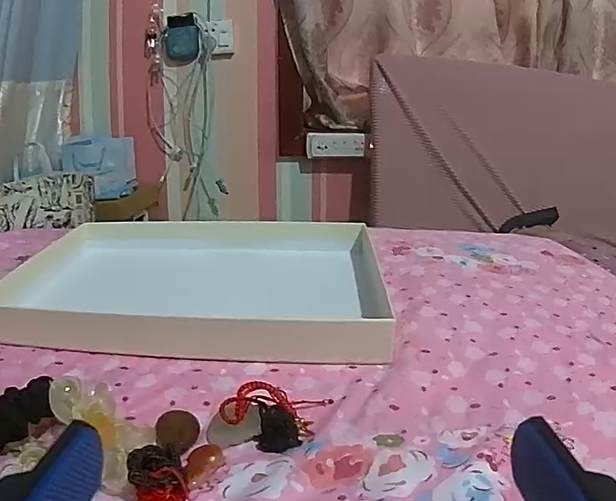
the spot at 168,193 distance to camera: 128 cm
the spot at 145,32 camera distance: 115 cm
sensor-to-spot at 567,124 distance: 115 cm
the spot at 321,343 to the spot at 215,26 straight line: 105 cm
d(the spot at 168,193, the spot at 469,158): 77 cm
far object the spot at 215,26 vs the spot at 321,343: the spot at 215,26
